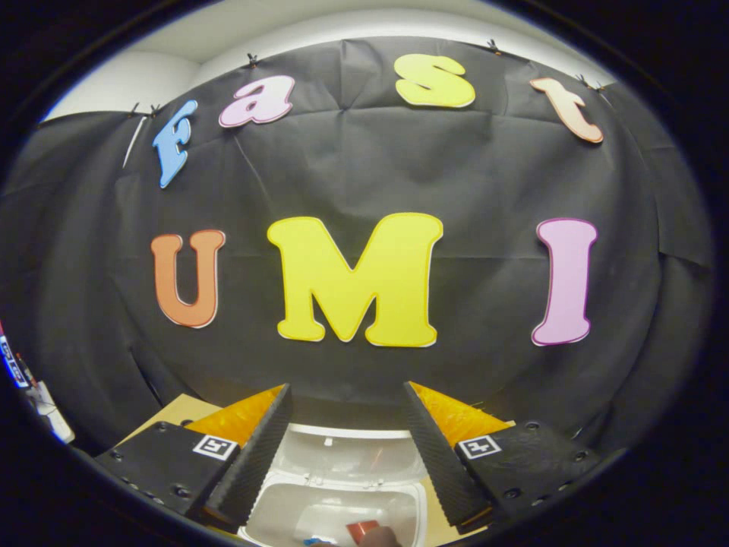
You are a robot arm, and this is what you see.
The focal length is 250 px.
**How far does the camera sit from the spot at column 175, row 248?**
Approx. 525 mm

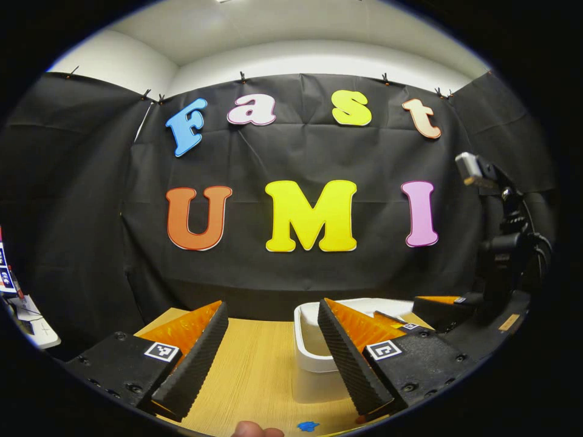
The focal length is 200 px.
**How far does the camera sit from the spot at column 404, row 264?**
Approx. 684 mm

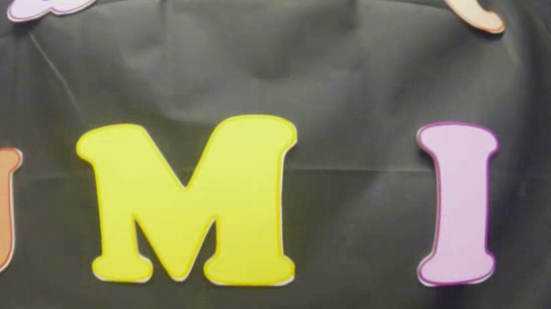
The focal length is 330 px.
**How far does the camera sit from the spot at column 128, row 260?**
Approx. 462 mm

